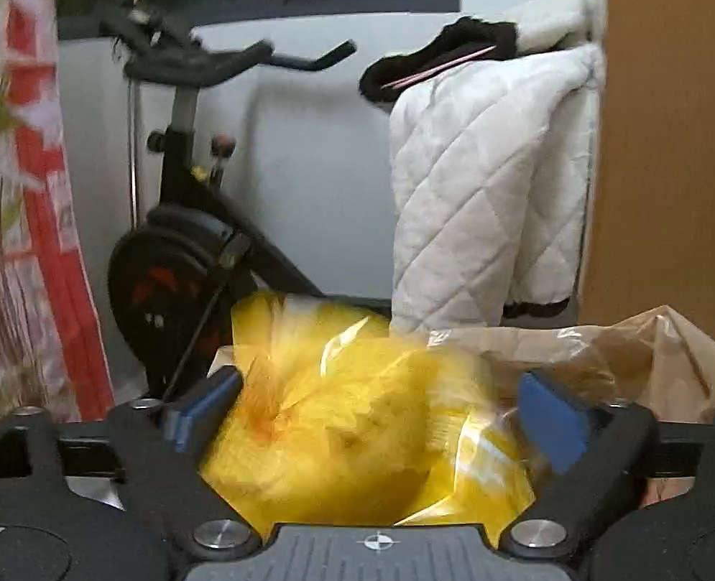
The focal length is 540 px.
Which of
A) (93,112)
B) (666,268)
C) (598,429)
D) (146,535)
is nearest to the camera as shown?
(146,535)

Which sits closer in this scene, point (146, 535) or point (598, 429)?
point (146, 535)

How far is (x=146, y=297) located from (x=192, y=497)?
51.62 inches

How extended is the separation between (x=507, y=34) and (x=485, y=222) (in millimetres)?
305

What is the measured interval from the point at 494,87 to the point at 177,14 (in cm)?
113.9

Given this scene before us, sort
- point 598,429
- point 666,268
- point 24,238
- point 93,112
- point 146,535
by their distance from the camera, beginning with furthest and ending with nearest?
1. point 93,112
2. point 24,238
3. point 666,268
4. point 598,429
5. point 146,535

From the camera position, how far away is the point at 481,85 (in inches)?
28.59

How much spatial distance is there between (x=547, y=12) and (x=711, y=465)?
0.842 metres

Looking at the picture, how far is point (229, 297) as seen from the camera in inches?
46.58

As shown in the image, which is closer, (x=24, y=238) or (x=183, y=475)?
(x=183, y=475)

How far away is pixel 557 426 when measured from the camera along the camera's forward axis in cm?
11.1

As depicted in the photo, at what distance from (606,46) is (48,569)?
23.35 inches

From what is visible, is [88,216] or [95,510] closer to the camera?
[95,510]

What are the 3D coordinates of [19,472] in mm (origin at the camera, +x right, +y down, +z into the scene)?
(-63, 35, 82)

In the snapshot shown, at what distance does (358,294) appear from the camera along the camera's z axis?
139.6 centimetres

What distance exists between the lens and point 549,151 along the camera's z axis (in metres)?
0.714

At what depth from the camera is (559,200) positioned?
729 mm

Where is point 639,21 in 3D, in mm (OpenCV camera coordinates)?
(292, -277, 452)

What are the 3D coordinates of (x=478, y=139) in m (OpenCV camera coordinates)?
(0.166, -0.207, 0.708)

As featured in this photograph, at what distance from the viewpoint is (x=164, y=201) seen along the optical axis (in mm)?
1184

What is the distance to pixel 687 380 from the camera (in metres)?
0.293

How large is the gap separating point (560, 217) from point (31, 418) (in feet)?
2.462

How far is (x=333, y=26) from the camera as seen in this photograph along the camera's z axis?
3.836 feet
